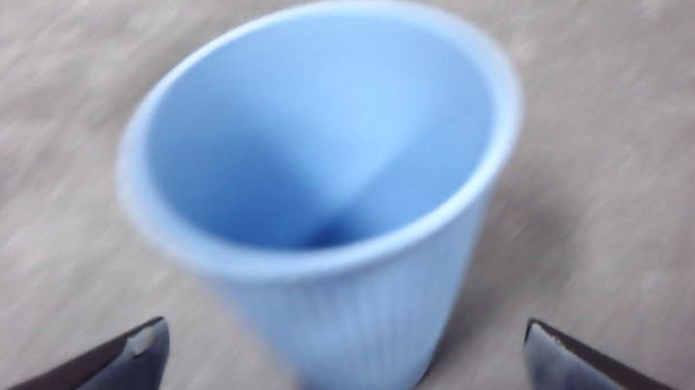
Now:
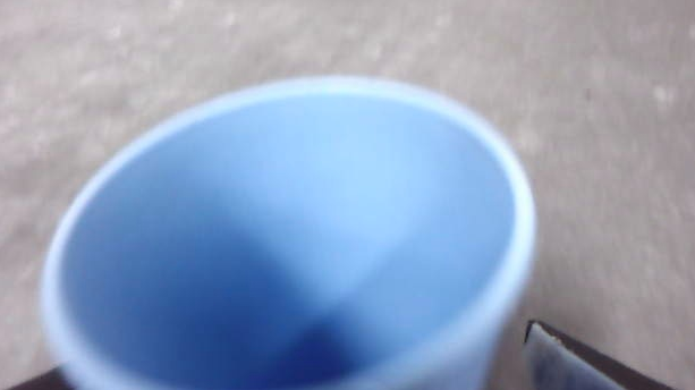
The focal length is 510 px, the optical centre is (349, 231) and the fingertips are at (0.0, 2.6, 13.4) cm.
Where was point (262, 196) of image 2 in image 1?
[281, 110]
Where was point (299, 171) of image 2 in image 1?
[313, 87]
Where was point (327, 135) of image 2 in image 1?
[337, 54]
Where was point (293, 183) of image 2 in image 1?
[307, 97]
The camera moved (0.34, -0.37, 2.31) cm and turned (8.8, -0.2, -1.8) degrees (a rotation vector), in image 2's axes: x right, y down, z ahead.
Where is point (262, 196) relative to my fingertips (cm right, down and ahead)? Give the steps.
In image 1: (281, 110)
Lens distortion: small
Corrected for the turn = (281, 110) rotated by (-8.8, 0.2, 1.8) degrees = (287, 188)
Parallax in x = 287 − 262 = 25 px
Pixels from centre = 287 − 349 = -62 px
Depth = (focal length × move right − pixels from centre × move ahead) ÷ parallax = (510 × 0.34 − (-62) × 2.31) ÷ 25 = (173.4 − (-143.22)) ÷ 25 = 316.62 ÷ 25 = 12.7 cm
Right of the camera = (x − centre x) × depth ÷ focal length = (262 − 349) × 12.7 ÷ 510 = -2.2 cm
Down from the camera = (y − centre y) × depth ÷ focal length = (196 − 231) × 12.7 ÷ 510 = -0.9 cm
From the fingertips = (right, down, depth) − fingertips = (-2.2, -0.9, 12.7) − (0.0, 2.6, 13.4) = (-2.2, -3.5, -0.7) cm
Between the fingers? no
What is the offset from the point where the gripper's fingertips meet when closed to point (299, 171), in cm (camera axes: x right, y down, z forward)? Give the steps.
In image 1: (313, 87)
Lens distortion: small
Corrected for the turn = (313, 87) rotated by (-8.8, 0.2, 1.8) degrees = (319, 168)
Parallax in x = 319 − 299 = 20 px
Pixels from centre = 319 − 349 = -30 px
Depth = (focal length × move right − pixels from centre × move ahead) ÷ parallax = (510 × 0.34 − (-30) × 2.31) ÷ 20 = (173.4 − (-69.3)) ÷ 20 = 242.7 ÷ 20 = 12.1 cm
Right of the camera = (x − centre x) × depth ÷ focal length = (299 − 349) × 12.1 ÷ 510 = -1.2 cm
Down from the camera = (y − centre y) × depth ÷ focal length = (171 − 231) × 12.1 ÷ 510 = -1.4 cm
From the fingertips = (right, down, depth) − fingertips = (-1.2, -1.4, 12.1) − (0.0, 2.6, 13.4) = (-1.2, -4.0, -1.3) cm
Between the fingers? no
